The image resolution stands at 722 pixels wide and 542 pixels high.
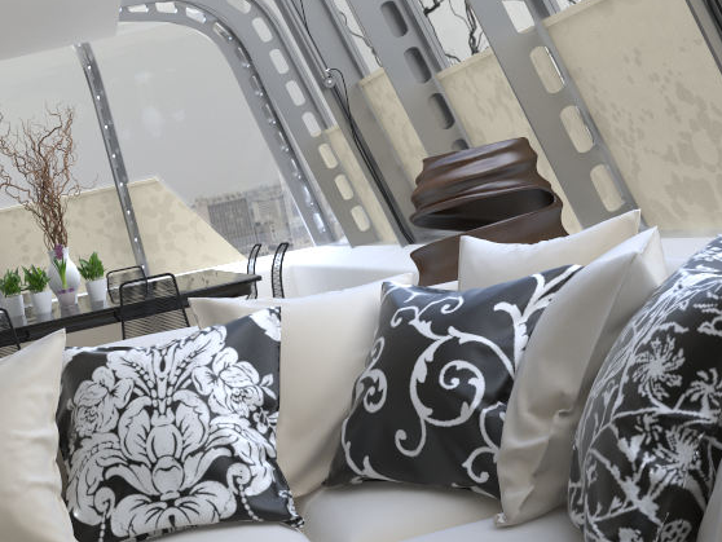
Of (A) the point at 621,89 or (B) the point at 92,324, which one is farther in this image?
(B) the point at 92,324

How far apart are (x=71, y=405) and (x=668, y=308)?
147 cm

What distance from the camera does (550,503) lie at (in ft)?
7.01

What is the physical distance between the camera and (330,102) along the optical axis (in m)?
8.02

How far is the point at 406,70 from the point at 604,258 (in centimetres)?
440

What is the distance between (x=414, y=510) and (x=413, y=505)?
0.09 ft

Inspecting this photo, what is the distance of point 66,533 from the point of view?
2458 millimetres

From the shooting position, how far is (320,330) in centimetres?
282

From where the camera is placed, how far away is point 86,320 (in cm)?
716

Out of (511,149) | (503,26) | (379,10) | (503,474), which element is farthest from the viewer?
(379,10)

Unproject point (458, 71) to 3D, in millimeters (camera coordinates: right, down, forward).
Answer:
(527, -1079, 6213)

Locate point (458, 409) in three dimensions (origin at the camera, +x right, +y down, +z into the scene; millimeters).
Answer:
(201, 287, 2416)

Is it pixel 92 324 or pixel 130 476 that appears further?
pixel 92 324

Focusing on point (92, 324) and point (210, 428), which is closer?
point (210, 428)

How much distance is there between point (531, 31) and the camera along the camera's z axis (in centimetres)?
509

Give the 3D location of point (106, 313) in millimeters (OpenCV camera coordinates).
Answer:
(-1604, 270, 7173)

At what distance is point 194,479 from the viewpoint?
98.1 inches

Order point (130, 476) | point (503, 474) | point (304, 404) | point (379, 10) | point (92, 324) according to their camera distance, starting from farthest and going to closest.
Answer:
point (92, 324) → point (379, 10) → point (304, 404) → point (130, 476) → point (503, 474)

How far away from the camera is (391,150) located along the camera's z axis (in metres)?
8.04

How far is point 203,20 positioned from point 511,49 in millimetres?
6148

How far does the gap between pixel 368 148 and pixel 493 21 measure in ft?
9.93

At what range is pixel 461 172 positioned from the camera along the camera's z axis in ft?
13.6

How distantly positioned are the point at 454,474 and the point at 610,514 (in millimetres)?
696
